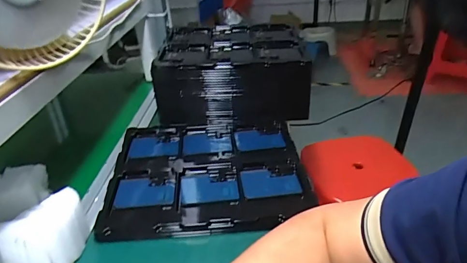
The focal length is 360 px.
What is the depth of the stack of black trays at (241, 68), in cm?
81.6
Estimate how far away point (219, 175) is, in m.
0.602
